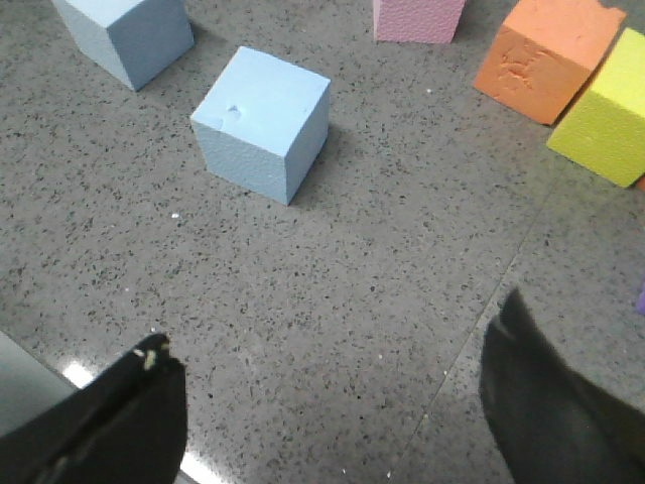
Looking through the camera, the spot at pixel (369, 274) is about 304 mm away.
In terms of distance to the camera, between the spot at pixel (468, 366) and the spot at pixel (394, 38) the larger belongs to the spot at pixel (394, 38).
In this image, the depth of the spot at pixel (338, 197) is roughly 326 mm.
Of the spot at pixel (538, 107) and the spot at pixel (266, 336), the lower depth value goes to the spot at pixel (266, 336).
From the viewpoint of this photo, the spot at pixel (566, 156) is 344 mm away.
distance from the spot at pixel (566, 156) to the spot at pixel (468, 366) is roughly 165 mm
